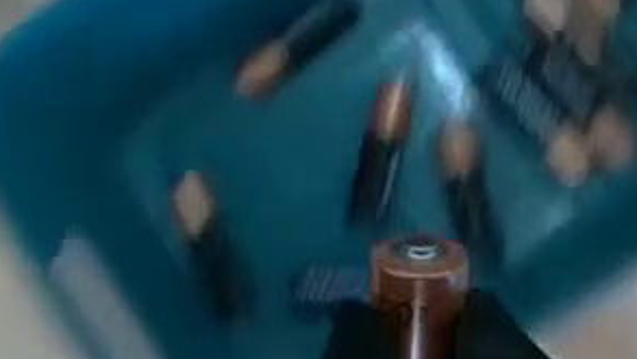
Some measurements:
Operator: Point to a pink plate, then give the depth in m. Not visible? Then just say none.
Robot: none
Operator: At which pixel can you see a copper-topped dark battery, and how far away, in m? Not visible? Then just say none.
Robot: (405, 355), 0.09 meters
